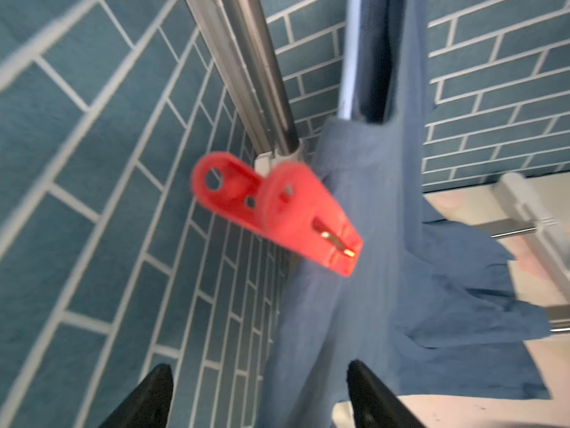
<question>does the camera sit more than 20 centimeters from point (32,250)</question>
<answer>Nope.</answer>
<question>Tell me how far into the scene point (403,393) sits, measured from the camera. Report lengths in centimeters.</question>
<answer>41.4 centimeters.</answer>
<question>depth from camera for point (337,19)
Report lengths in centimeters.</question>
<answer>36.6 centimeters.</answer>
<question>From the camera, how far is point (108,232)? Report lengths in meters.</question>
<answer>0.168 meters.</answer>
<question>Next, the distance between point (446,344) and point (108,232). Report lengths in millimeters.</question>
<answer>499 millimeters.</answer>
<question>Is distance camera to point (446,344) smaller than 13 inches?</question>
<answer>Nope.</answer>
